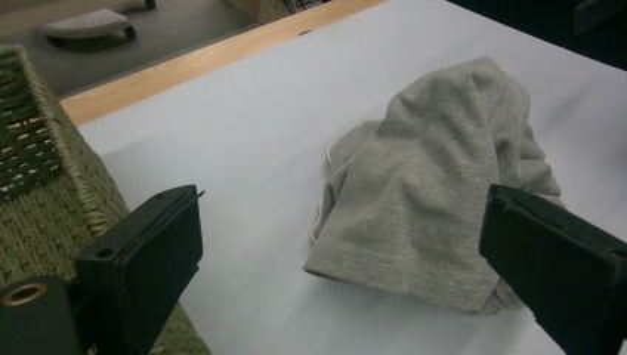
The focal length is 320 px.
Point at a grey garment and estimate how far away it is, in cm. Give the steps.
Pixel: (416, 161)
Edges: (415, 294), (473, 60)
Size in the image = sqrt((473 - 415)^2 + (294 - 60)^2) = 241 px
Real size: about 14.6 cm
Depth = focal length * real size / size in the image = 320 * 14.6 / 241 = 19.4 cm
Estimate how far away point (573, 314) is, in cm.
6.5
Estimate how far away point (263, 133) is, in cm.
35.9
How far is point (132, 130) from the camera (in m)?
0.359
